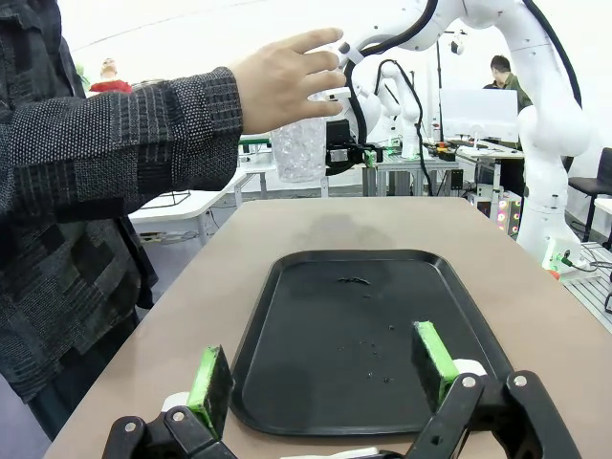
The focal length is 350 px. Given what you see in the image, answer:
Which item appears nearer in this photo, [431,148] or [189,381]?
[189,381]

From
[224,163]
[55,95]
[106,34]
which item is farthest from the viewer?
[106,34]

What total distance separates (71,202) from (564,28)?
4.00m

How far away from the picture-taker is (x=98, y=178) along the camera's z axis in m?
0.24

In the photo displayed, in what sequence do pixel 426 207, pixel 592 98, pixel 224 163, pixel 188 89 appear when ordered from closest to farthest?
pixel 188 89 < pixel 224 163 < pixel 426 207 < pixel 592 98

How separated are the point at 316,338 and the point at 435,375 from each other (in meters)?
0.27

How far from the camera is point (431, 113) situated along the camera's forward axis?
3.22 m

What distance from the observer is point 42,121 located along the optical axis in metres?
0.21

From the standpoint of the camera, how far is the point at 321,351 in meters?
0.35

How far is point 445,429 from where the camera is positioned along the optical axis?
0.244 feet

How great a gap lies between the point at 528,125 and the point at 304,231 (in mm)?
574

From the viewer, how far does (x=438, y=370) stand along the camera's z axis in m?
0.10

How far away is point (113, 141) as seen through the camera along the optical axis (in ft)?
0.77

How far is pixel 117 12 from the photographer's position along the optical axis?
3149 millimetres

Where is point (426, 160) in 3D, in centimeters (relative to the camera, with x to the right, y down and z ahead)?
(81.8, -51.3, 223.3)

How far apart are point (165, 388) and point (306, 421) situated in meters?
0.14

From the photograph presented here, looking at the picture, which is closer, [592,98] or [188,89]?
[188,89]

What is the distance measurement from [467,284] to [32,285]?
1.826 ft

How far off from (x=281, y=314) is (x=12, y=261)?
0.33 m

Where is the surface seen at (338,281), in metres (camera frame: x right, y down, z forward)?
(0.044, 0.065, 0.482)

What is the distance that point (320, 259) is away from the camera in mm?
548

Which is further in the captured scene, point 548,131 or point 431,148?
point 431,148

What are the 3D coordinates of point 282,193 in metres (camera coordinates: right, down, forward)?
(-0.283, -0.485, 4.002)
